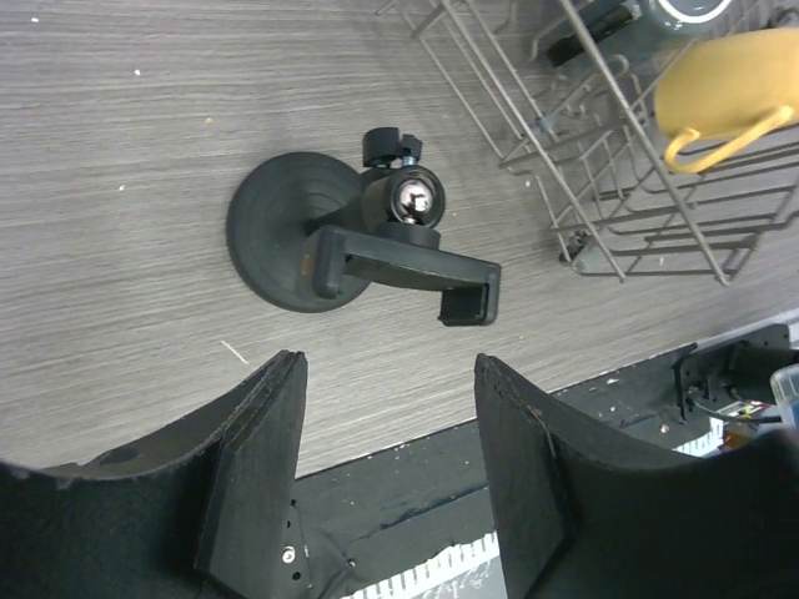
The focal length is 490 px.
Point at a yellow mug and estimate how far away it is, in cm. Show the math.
Position in the image: (733, 86)
Endpoints: (720, 39), (742, 149)
Size in pixels = √((742 - 720)² + (149 - 39)²) = 112 px
Physical size ≈ 9.1 cm
Depth = focal length · physical size / size in pixels = 490 · 9.1 / 112 = 39.8 cm
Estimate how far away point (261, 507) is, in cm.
10.0
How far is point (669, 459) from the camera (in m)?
0.07
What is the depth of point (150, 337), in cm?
31.0
